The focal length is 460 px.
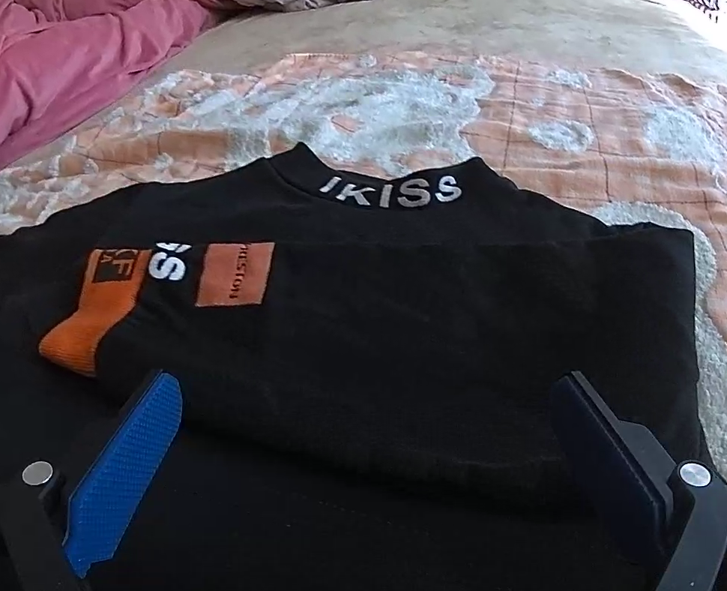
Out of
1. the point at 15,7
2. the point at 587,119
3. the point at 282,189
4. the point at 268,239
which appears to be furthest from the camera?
the point at 15,7

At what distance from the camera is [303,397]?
0.191 meters

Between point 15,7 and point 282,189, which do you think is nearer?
point 282,189

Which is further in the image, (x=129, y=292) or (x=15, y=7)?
(x=15, y=7)

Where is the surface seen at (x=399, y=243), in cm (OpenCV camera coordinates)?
(2.0, -3.0, 26.1)

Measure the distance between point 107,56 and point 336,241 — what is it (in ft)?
2.145

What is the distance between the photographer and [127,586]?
130 mm

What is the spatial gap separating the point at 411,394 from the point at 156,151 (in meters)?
0.347

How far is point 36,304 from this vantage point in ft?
0.792

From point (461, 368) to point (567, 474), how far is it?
0.068 metres

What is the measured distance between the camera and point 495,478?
0.510 feet

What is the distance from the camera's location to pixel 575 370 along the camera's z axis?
186 millimetres

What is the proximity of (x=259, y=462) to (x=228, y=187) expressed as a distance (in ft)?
0.677

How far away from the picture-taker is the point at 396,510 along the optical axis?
158 millimetres

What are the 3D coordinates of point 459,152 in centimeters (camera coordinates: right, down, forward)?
(7.6, -11.3, 34.9)

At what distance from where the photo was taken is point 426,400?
188 mm

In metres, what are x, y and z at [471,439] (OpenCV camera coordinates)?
(0.042, 0.057, 0.172)

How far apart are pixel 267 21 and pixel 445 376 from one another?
976 mm

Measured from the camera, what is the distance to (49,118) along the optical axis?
1.806 ft

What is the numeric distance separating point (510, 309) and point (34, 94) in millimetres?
700

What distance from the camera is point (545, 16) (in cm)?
70.9

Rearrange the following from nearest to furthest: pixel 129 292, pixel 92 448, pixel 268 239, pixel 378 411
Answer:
pixel 92 448
pixel 378 411
pixel 129 292
pixel 268 239
